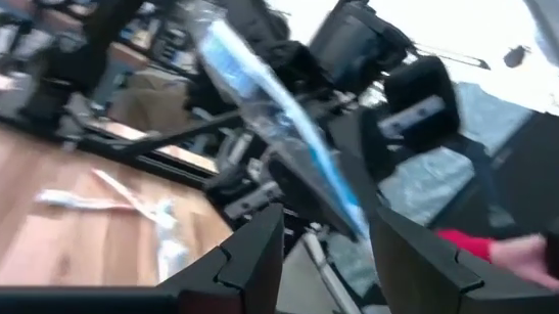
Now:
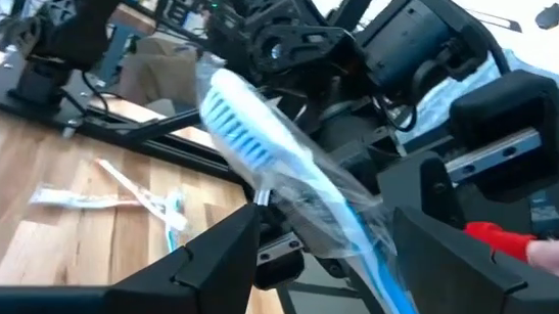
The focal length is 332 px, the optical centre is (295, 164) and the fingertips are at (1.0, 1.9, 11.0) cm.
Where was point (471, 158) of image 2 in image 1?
[396, 116]
